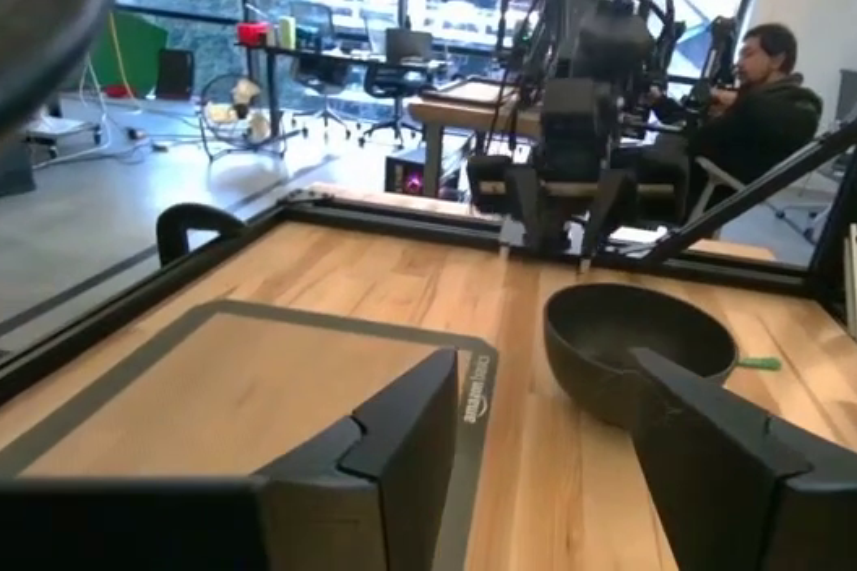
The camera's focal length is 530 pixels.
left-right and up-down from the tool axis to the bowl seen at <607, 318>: right: 8.8cm, down: 13.6cm
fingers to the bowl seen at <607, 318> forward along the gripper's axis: 33.9cm
